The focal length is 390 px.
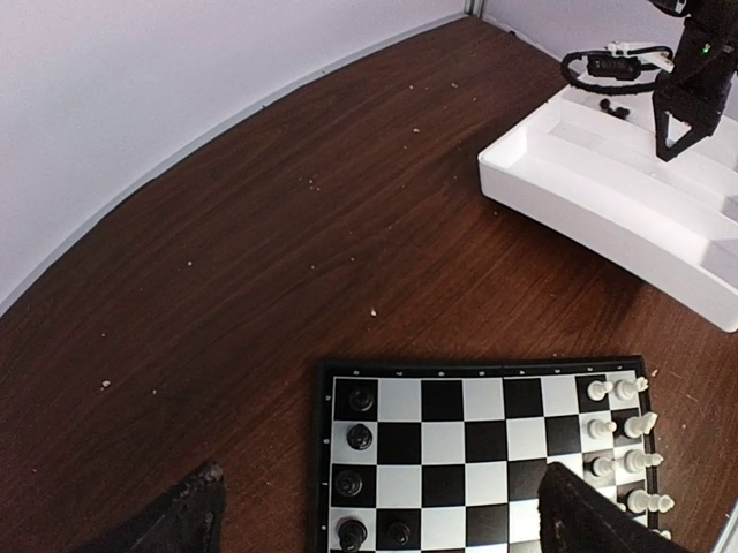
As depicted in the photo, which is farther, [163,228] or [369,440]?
[163,228]

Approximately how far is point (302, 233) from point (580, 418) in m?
0.290

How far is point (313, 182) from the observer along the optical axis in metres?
0.379

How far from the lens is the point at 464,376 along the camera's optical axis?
0.284 m

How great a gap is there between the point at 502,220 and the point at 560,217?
0.072 m

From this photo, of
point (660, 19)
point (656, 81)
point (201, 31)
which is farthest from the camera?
point (660, 19)

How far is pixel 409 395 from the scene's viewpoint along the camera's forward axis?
276mm

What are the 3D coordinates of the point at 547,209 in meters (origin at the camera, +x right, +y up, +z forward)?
(0.145, 0.069, 0.311)

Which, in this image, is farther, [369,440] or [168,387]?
[168,387]

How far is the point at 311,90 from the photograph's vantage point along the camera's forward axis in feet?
1.468

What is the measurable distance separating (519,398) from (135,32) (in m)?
0.480

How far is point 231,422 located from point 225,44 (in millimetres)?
394

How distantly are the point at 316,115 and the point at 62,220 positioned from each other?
326 mm

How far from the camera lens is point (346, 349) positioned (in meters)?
0.307

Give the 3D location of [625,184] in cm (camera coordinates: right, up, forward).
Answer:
(24.0, 10.1, 31.7)

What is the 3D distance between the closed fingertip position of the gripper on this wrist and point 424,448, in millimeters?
180

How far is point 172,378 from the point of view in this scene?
11.42 inches

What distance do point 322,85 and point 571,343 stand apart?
1.371 feet

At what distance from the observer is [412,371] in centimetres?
28.4

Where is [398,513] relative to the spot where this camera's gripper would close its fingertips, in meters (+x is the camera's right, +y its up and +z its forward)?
(0.012, -0.103, 0.146)

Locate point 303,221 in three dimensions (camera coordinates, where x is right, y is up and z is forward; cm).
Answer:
(-7.1, 6.3, 35.9)

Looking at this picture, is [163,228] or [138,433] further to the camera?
[163,228]

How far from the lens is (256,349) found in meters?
0.304

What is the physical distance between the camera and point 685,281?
230 millimetres

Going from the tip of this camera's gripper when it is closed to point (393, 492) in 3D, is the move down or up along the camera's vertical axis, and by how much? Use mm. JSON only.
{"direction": "down", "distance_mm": 89}

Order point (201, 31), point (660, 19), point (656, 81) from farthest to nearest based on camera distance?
point (660, 19) > point (201, 31) > point (656, 81)

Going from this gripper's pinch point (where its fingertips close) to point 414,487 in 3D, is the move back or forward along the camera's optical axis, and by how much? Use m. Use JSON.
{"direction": "forward", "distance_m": 0.154}
